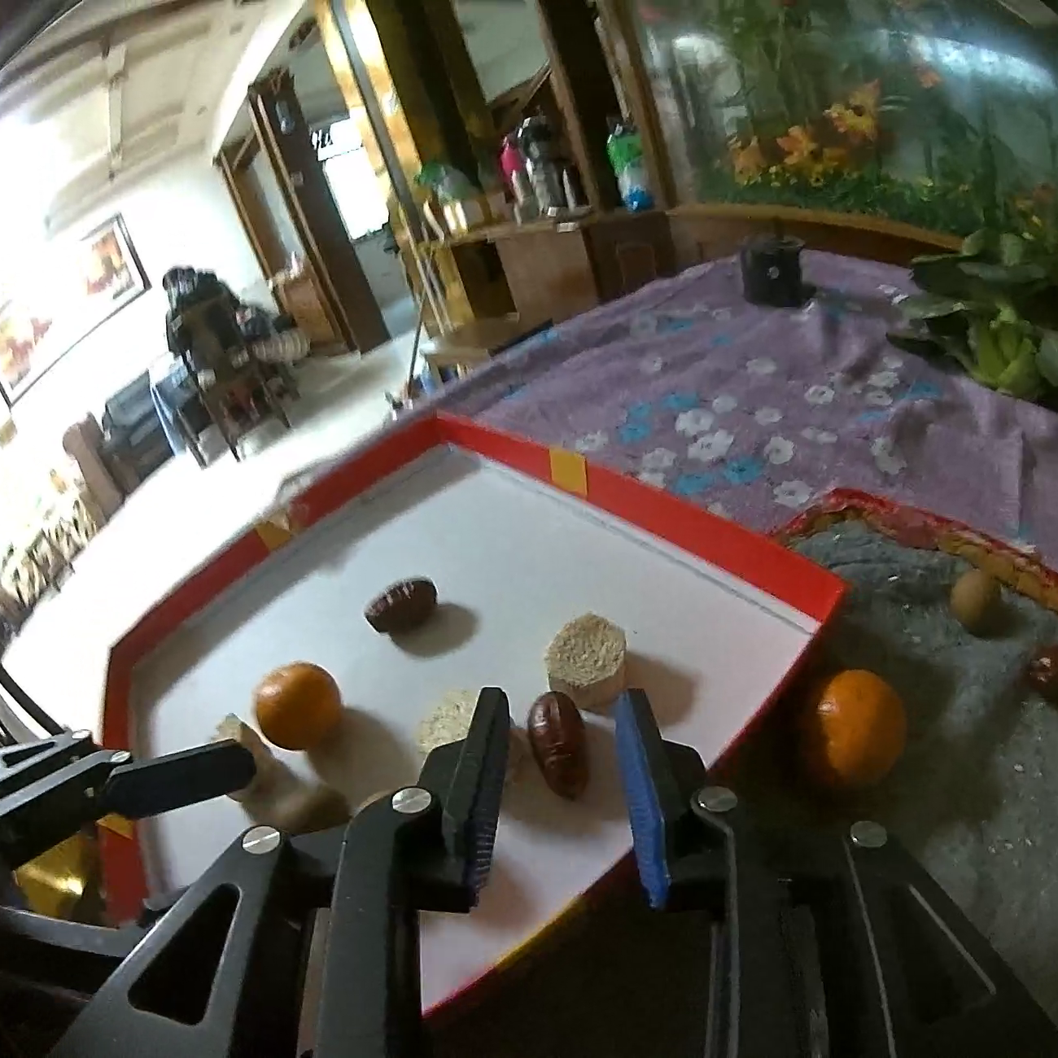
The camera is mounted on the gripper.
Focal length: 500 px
Which side of the orange seen at x=854, y=718 would I tap, left or right as seen in the image, to move it farther from the wrinkled dark red date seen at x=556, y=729?
left

To slide the wrinkled dark red date toward the orange seen at x=854, y=718, which way should I push it, right or left, from the camera's view?
right

